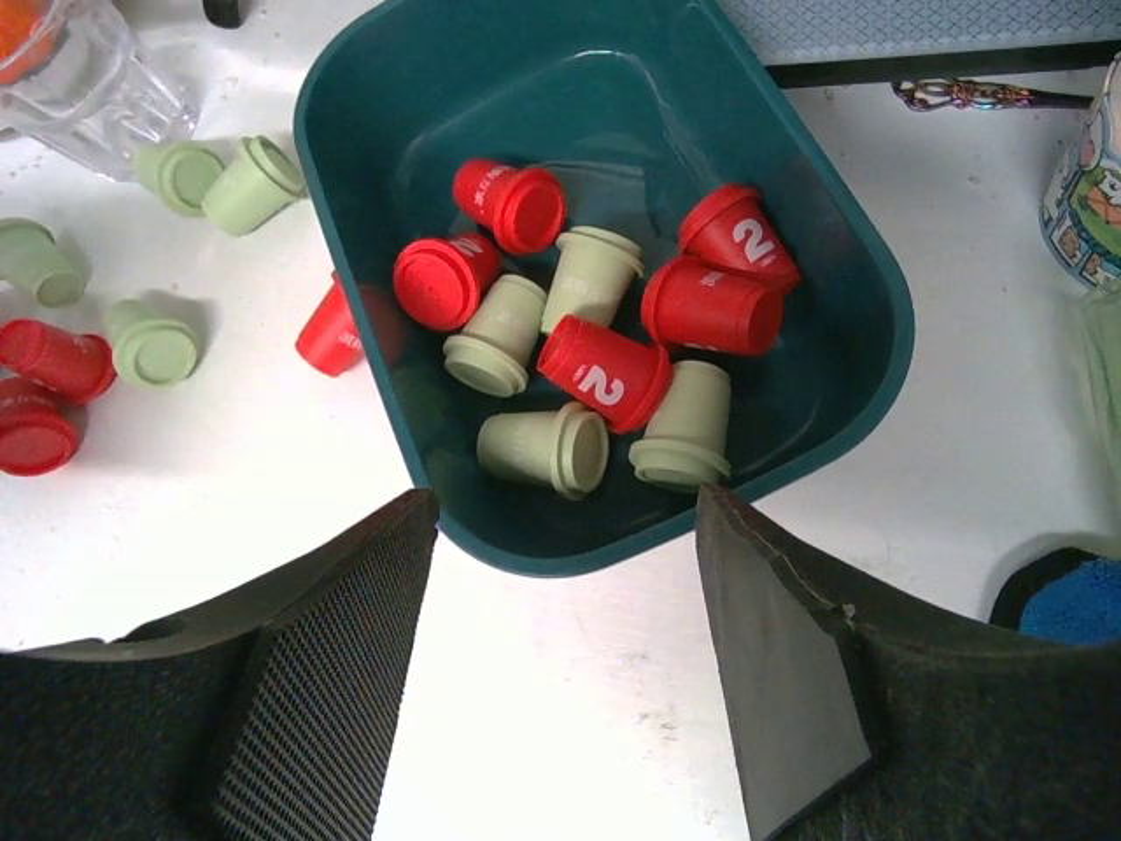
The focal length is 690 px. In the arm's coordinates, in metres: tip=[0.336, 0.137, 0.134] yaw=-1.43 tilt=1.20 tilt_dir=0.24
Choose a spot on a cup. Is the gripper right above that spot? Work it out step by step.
Cup: at (617, 375)
Going straight down, the gripper lands at: (595, 545)
Gap right in the image ≈ 0.004 m
Gap up in the image ≈ 0.062 m
Image right, in the arm's axes = (cos(yaw), sin(yaw)) = (cos(-1.43), sin(-1.43)) = (0.140, -0.990)
Image up, in the arm's axes = (-sin(yaw), cos(yaw)) = (0.990, 0.140)
Move = gap right × image right + gap up × image up = 0.004 × (0.140, -0.990) + 0.062 × (0.990, 0.140) = (0.062, 0.005) m
Goal = tip + move = (0.336, 0.137) + (0.062, 0.005) = (0.398, 0.142) m
Length of the move = √(0.062² + 0.005²) = 0.062 m
Lined up (within 0.02 m)? 0.062 ≥ 0.02, so no
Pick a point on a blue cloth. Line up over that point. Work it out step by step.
Blue cloth: at (1076, 612)
Going straight down, the gripper lands at: (595, 545)
Gap right in the image ≈ 0.145 m
Gap up in the image ≈ -0.019 m
Image right, in the arm's axes = (cos(yaw), sin(yaw)) = (cos(-1.43), sin(-1.43)) = (0.140, -0.990)
Image up, in the arm's axes = (-sin(yaw), cos(yaw)) = (0.990, 0.140)
Move = gap right × image right + gap up × image up = 0.145 × (0.140, -0.990) + (-0.019) × (0.990, 0.140) = (0.001, -0.146) m
Goal = tip + move = (0.336, 0.137) + (0.001, -0.146) = (0.337, -0.009) m
Length of the move = √(0.001² + (-0.146)²) = 0.146 m
Lined up already (within 0.02 m)? 0.146 ≥ 0.02, so no
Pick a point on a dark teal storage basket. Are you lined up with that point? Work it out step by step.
Dark teal storage basket: at (640, 97)
Going straight down, the gripper lands at: (595, 545)
Gap right in the image ≈ 0.013 m
Gap up in the image ≈ 0.207 m
Image right, in the arm's axes = (cos(yaw), sin(yaw)) = (cos(-1.43), sin(-1.43)) = (0.140, -0.990)
Image up, in the arm's axes = (-sin(yaw), cos(yaw)) = (0.990, 0.140)
Move = gap right × image right + gap up × image up = 0.013 × (0.140, -0.990) + 0.207 × (0.990, 0.140) = (0.207, 0.016) m
Goal = tip + move = (0.336, 0.137) + (0.207, 0.016) = (0.543, 0.153) m
Length of the move = √(0.207² + 0.016²) = 0.208 m
Lined up (within 0.02 m)? 0.208 ≥ 0.02, so no
